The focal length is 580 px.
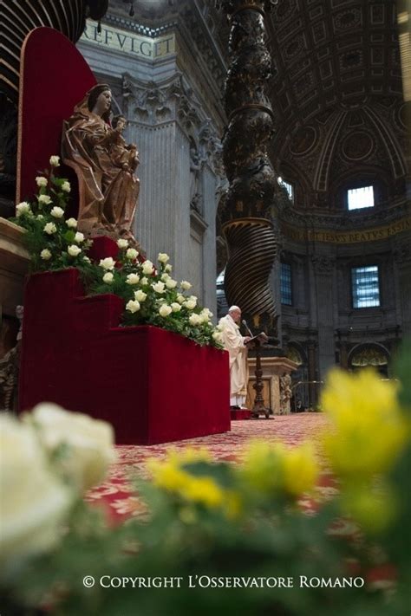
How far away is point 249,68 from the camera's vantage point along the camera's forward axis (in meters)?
7.66

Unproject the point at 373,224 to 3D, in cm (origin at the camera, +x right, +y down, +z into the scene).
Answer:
(740, -367, 2541)

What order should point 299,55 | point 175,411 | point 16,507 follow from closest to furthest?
1. point 16,507
2. point 175,411
3. point 299,55

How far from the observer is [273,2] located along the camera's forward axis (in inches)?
329

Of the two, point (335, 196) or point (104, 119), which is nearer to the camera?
point (104, 119)

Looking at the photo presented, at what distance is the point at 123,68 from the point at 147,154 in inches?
72.1

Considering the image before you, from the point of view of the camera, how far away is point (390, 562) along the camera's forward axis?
0.35 metres

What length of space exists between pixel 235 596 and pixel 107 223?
14.0 feet

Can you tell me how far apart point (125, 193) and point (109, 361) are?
1.81m

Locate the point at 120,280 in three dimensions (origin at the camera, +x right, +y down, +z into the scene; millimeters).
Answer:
(-518, -170, 3529)

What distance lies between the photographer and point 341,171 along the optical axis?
86.6 ft

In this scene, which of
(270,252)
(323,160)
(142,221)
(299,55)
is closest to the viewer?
(270,252)

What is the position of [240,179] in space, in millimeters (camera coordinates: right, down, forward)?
(463, -1692, 7594)

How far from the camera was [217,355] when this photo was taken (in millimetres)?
4375

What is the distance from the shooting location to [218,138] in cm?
1498

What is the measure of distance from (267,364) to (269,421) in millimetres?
3125

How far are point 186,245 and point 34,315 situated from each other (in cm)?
855

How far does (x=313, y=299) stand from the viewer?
25016 millimetres

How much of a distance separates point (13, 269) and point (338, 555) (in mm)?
3571

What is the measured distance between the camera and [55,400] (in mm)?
3367

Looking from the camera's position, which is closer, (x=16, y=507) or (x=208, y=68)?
(x=16, y=507)

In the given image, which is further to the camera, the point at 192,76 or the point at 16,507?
the point at 192,76

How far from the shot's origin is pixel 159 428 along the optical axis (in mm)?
3236
